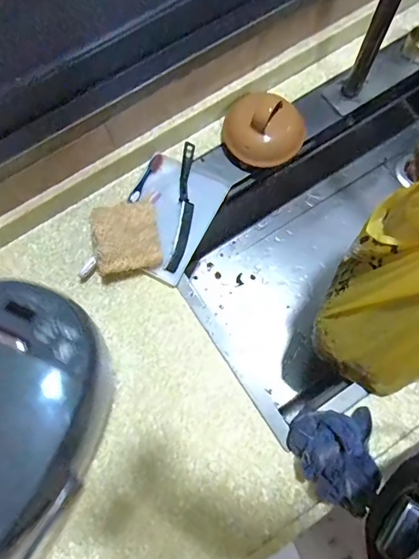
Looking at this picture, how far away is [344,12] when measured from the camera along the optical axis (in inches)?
25.99

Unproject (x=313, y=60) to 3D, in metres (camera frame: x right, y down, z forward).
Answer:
(0.187, -0.396, 0.715)

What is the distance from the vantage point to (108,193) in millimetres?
657

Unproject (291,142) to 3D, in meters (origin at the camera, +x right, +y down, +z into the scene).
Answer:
(0.137, -0.228, 0.661)

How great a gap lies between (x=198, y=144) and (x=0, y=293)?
15.93 inches

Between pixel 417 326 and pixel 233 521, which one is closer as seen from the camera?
pixel 417 326

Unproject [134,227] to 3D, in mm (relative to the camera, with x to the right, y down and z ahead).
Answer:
(-106, -74, 561)

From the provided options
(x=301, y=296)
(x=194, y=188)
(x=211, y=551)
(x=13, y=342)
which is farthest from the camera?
(x=301, y=296)

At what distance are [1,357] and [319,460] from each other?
0.392 metres

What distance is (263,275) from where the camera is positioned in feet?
2.719

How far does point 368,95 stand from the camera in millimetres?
699

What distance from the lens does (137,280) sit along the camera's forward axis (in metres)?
0.612

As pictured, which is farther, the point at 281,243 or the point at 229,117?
the point at 281,243

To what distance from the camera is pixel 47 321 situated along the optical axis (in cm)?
42.3

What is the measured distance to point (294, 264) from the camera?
83.2cm

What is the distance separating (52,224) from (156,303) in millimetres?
217

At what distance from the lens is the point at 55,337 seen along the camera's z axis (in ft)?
1.363

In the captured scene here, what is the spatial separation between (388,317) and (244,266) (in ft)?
1.342

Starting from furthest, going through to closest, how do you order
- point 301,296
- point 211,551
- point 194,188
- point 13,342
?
point 301,296, point 194,188, point 211,551, point 13,342

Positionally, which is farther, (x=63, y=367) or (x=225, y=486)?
(x=225, y=486)

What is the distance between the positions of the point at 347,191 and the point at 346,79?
0.257 metres

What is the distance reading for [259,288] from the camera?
823 millimetres

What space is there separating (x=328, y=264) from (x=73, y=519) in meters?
0.624
